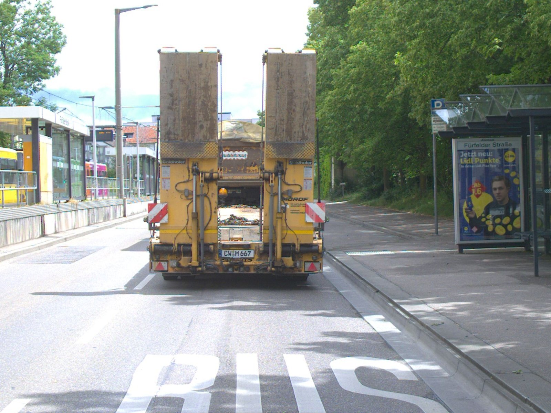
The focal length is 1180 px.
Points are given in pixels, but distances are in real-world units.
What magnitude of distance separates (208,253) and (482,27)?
6.19 m

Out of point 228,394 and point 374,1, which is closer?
point 228,394

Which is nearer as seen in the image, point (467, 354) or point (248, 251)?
point (467, 354)

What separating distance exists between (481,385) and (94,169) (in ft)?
110

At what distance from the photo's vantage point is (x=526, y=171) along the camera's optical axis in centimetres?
2240

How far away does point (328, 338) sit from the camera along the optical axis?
11979mm

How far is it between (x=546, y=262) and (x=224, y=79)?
6.67m

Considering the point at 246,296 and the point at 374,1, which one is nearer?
the point at 246,296

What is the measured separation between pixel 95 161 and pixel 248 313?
28027 mm

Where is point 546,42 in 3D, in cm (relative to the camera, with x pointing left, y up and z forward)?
(-450, 271, 1969)

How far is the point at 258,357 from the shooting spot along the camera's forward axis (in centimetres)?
1057

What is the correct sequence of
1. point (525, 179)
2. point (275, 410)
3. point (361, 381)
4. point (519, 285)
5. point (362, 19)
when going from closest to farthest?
point (275, 410) → point (361, 381) → point (519, 285) → point (525, 179) → point (362, 19)

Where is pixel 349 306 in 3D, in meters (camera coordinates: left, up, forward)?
(-0.96, -1.29, 15.38)

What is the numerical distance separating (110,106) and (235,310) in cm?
4021

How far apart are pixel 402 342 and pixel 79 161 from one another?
2728 centimetres

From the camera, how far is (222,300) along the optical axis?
627 inches

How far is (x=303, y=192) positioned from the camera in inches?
654

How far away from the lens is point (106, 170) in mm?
45149

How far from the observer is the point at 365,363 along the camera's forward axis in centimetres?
1030

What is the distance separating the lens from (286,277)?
55.0 feet

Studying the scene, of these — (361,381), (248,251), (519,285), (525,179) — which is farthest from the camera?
(525,179)

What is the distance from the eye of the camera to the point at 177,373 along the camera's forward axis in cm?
965

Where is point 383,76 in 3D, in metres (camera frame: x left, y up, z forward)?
(-3.27, 3.92, 35.83)
